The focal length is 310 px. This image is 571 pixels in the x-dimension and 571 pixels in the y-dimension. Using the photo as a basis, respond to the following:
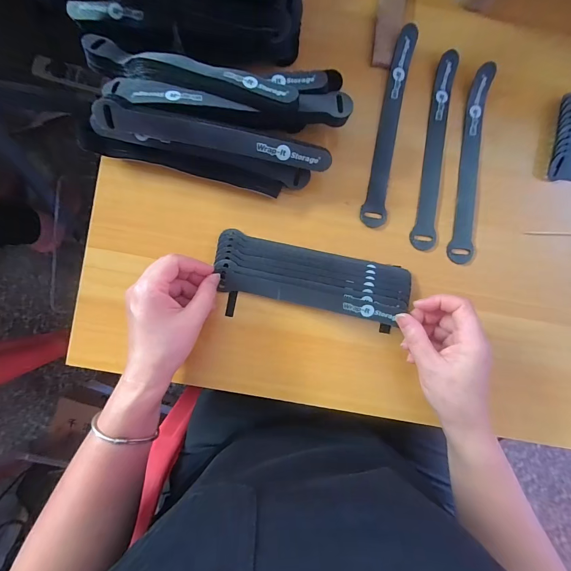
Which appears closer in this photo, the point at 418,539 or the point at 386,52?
the point at 418,539

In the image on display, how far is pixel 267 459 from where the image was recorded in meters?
0.259

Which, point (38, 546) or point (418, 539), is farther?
point (38, 546)

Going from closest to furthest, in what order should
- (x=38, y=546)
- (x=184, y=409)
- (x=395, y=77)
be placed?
(x=38, y=546) → (x=395, y=77) → (x=184, y=409)

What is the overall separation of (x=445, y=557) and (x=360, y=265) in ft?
0.757

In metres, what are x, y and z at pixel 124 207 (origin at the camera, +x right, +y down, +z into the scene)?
(-0.167, -0.081, 0.325)

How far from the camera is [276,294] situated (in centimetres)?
31.6

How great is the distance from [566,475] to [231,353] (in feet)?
3.940

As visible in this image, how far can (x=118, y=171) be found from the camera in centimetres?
32.4

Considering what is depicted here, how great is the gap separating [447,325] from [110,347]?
1.104 ft

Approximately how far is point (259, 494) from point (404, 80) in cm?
40.3

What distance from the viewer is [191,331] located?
0.280m

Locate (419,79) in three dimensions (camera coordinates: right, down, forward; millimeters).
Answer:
(147, -226, 343)

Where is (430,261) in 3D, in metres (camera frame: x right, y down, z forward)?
(0.153, -0.026, 0.331)

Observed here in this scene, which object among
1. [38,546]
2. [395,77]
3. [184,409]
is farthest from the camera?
[184,409]

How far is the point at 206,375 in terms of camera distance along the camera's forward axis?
0.326 m

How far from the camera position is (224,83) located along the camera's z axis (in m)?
0.273

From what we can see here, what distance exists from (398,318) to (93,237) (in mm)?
317

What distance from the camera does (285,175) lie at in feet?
1.024

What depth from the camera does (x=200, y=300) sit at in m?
0.286

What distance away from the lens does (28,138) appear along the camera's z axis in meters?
0.659

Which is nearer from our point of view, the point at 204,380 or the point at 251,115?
the point at 251,115

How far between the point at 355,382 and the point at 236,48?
35.8 cm
